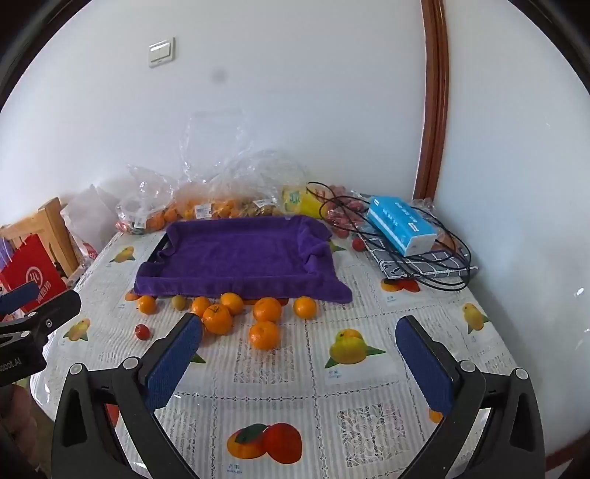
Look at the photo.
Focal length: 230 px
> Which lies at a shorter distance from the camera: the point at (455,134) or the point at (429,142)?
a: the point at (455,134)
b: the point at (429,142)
a
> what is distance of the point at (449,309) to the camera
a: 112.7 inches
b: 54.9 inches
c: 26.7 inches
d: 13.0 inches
d
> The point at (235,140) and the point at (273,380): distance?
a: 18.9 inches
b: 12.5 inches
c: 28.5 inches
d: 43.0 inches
a
